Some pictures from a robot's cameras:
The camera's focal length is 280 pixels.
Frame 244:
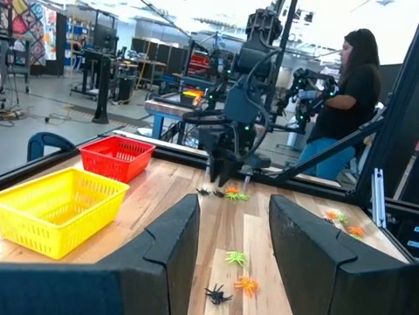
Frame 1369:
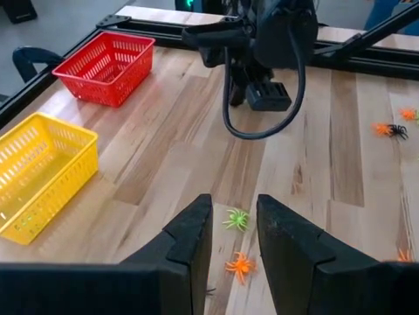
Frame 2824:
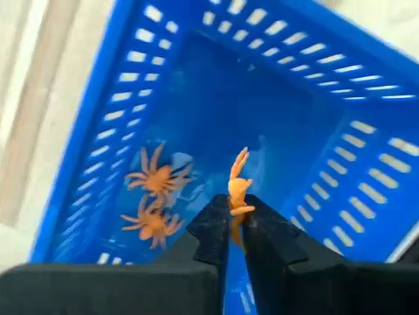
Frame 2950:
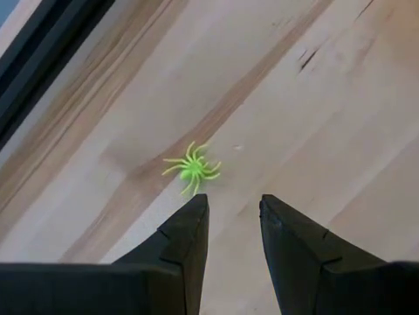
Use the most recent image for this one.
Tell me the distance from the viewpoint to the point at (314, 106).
0.16 m.
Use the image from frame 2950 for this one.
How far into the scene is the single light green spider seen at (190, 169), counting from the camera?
0.17 m.
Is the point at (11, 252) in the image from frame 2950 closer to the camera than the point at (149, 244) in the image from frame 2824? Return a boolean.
False
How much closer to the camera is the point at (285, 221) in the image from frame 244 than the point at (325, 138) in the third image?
0.06 m.
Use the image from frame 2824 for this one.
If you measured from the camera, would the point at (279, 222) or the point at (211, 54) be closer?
The point at (279, 222).
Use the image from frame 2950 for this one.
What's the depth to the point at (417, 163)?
0.16 m.
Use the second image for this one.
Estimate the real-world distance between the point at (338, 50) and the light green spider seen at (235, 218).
0.39 m.
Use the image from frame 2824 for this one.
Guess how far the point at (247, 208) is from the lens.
0.09 m.
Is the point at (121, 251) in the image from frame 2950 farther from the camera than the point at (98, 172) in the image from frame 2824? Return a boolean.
True
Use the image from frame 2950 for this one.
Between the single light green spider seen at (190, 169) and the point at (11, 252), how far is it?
0.13 m.
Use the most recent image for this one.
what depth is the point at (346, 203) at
0.17 m.
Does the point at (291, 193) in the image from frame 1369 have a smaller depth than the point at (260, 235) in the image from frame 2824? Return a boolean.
False
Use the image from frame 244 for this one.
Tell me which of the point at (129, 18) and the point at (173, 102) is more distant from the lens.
The point at (129, 18).
